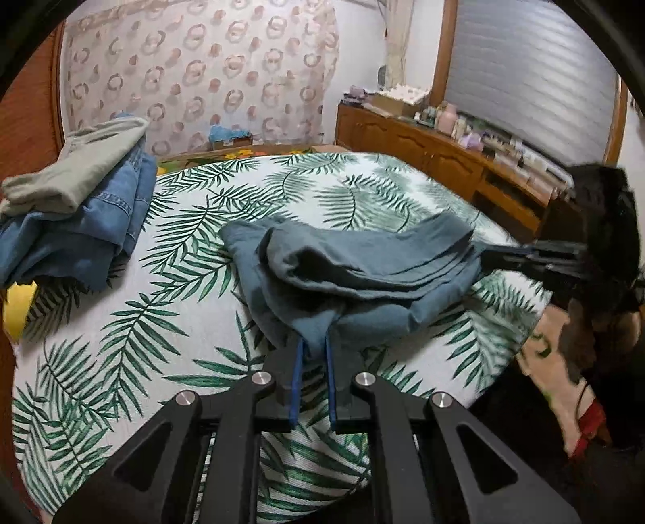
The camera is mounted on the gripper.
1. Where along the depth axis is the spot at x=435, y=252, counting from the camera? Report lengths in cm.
17.1 centimeters.
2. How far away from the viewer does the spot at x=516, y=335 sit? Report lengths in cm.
17.8 centimeters.
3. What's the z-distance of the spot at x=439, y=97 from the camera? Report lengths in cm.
143.7 centimeters.
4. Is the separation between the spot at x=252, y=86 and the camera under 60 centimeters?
Nope.
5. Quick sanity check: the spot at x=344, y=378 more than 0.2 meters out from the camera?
Nope.
